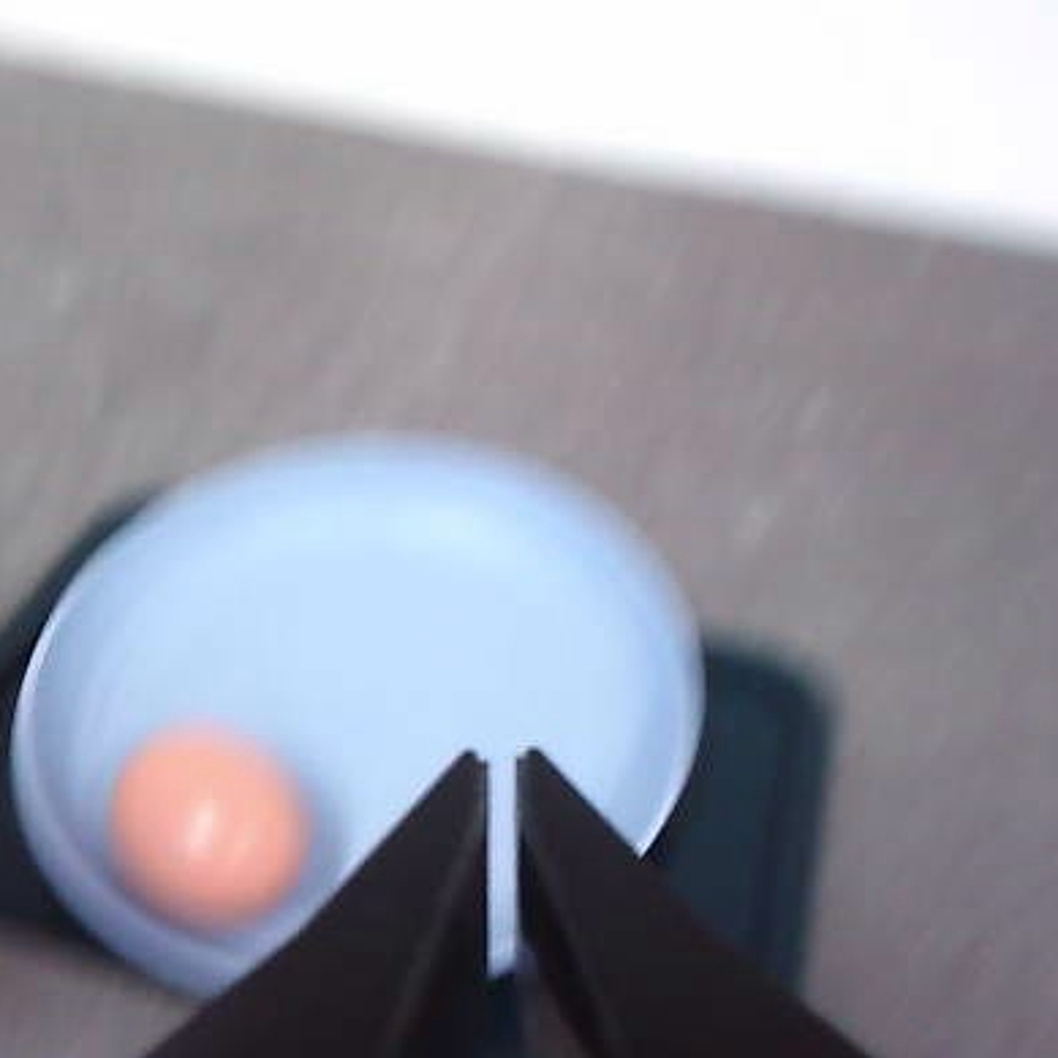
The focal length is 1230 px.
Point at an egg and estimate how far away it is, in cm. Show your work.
Position in the image: (210, 822)
Edge pixels: (209, 727), (209, 928)
Size in pixels = 928 − 727 = 201 px
Physical size ≈ 5.1 cm
Depth = focal length × physical size / size in pixels = 1230 × 5.1 / 201 = 31.2 cm
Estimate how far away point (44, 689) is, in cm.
36.2
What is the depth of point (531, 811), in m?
0.107
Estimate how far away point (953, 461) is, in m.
0.515
